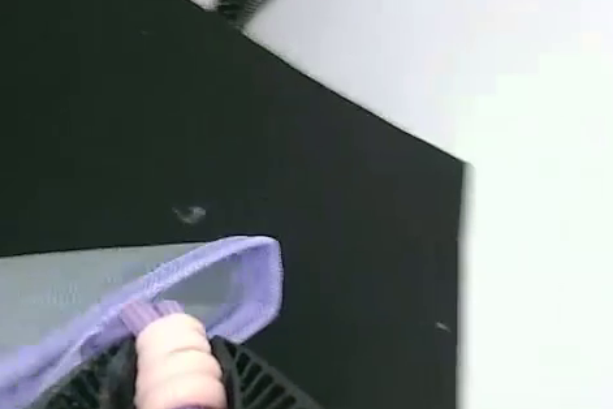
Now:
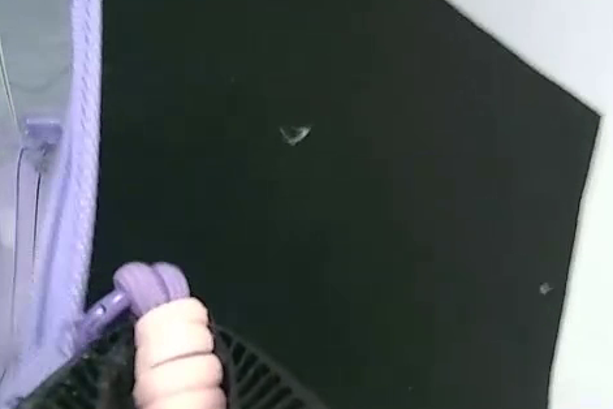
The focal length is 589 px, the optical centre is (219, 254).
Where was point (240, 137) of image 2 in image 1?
[140, 218]
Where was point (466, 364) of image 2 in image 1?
[379, 402]
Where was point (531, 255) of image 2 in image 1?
[422, 294]
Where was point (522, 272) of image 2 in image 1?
[417, 311]
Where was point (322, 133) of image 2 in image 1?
[217, 206]
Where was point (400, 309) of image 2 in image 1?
[310, 358]
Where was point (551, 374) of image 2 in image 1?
[459, 401]
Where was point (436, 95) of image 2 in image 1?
[316, 162]
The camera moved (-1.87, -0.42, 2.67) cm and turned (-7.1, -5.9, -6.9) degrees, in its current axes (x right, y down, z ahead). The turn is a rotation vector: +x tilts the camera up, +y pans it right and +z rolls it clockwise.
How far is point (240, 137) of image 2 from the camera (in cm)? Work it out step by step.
In image 1: (140, 218)
Lens distortion: small
With the camera's turn undone = (140, 218) rotated by (7.1, 5.9, 6.9) degrees = (210, 139)
Parallax in x = 210 - 240 = -30 px
Pixels from centre = 210 - 219 = -9 px
Depth = (focal length * move right - pixels from centre * move ahead) / parallax = (589 * (-1.87) - (-9) * 2.67) / (-30) = (-1101.43 - (-24.03)) / (-30) = -1077.4 / (-30) = 35.9 cm
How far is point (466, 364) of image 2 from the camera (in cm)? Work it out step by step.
In image 1: (379, 402)
Lens distortion: small
With the camera's turn undone = (379, 402) rotated by (7.1, 5.9, 6.9) degrees = (426, 352)
Parallax in x = 426 - 466 = -40 px
Pixels from centre = 426 - 219 = 207 px
Depth = (focal length * move right - pixels from centre * move ahead) / parallax = (589 * (-1.87) - 207 * 2.67) / (-40) = (-1101.43 - 552.69) / (-40) = -1654.12 / (-40) = 41.4 cm
